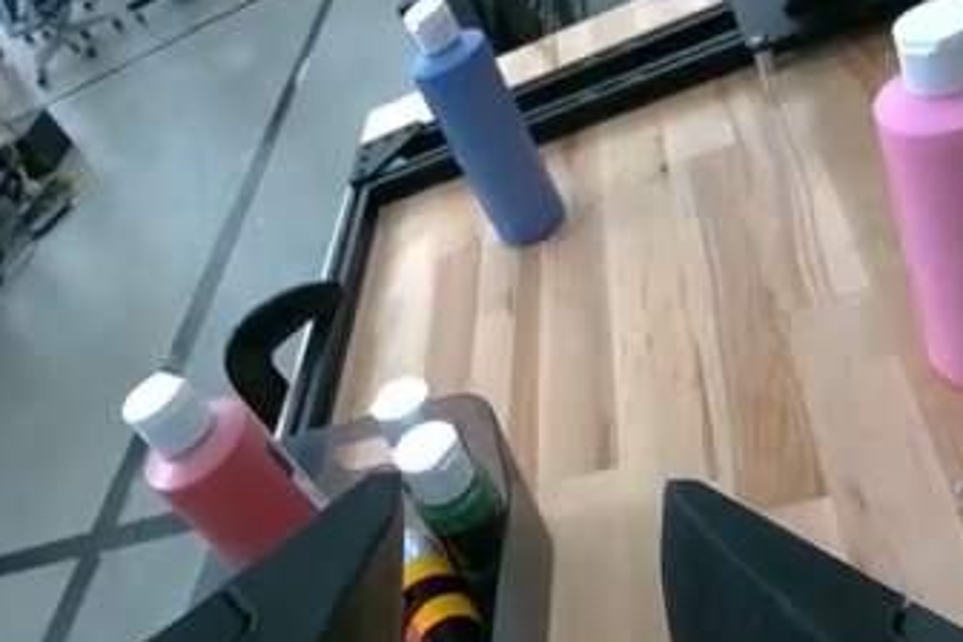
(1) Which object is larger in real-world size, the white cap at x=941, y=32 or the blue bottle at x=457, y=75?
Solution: The blue bottle
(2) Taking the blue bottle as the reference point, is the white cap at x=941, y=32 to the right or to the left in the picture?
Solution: Right
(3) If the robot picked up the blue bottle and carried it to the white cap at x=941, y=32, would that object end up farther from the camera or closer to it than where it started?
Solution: Closer
